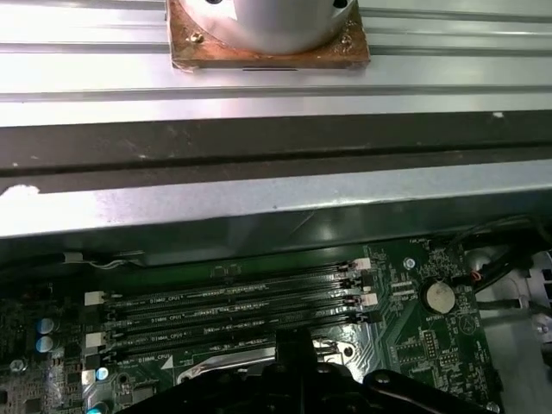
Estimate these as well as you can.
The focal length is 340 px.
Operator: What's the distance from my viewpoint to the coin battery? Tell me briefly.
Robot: The distance from the camera to the coin battery is 21.6 centimetres.
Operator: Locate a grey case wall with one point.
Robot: (259, 208)
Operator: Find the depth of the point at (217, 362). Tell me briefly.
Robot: The range from the camera to the point at (217, 362) is 18.8 centimetres.
